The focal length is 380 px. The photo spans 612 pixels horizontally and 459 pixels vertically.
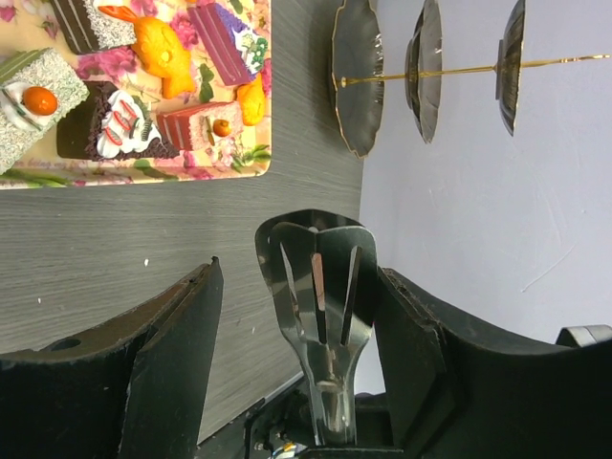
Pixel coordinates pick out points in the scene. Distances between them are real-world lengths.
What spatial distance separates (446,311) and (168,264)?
26.8cm

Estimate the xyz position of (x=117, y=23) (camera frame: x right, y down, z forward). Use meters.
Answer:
(-0.109, -0.120, 0.214)

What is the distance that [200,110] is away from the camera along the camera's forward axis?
0.283 metres

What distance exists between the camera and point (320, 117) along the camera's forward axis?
0.552 meters

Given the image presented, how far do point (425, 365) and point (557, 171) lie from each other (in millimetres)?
698

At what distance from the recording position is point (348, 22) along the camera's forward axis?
565mm

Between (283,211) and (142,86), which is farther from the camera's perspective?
(283,211)

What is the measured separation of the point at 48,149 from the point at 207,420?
294 mm

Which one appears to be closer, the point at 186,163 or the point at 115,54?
the point at 115,54

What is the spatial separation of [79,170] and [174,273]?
0.119 meters

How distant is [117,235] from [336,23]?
39.0cm

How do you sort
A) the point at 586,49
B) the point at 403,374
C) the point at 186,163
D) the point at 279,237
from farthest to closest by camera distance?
the point at 586,49
the point at 186,163
the point at 279,237
the point at 403,374

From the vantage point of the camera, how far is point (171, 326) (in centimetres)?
9.0

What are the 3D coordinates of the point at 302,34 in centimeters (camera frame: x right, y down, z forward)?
(-0.6, -25.5, 48.4)

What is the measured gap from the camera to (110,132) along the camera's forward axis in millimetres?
215

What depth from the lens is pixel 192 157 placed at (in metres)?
0.325

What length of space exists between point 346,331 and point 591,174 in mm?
673

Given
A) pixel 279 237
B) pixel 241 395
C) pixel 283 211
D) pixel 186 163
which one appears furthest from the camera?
pixel 283 211

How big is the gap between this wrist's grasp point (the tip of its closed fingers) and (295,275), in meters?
0.013

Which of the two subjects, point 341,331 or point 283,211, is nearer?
point 341,331

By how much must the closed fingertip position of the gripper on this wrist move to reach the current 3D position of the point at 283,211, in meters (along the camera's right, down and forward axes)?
(-0.027, -0.043, 0.331)

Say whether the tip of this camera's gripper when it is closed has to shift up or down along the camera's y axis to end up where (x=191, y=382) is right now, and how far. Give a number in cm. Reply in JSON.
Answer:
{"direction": "down", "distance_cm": 2.5}

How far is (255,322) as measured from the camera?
17.52 inches

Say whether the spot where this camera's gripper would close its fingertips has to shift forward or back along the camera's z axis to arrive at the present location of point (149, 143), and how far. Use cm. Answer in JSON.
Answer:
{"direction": "forward", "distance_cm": 9.7}

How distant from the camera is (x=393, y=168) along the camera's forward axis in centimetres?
76.2

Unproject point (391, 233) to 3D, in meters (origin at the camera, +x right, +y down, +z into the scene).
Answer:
(0.173, 0.005, 0.767)

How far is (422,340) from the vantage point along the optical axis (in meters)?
0.090
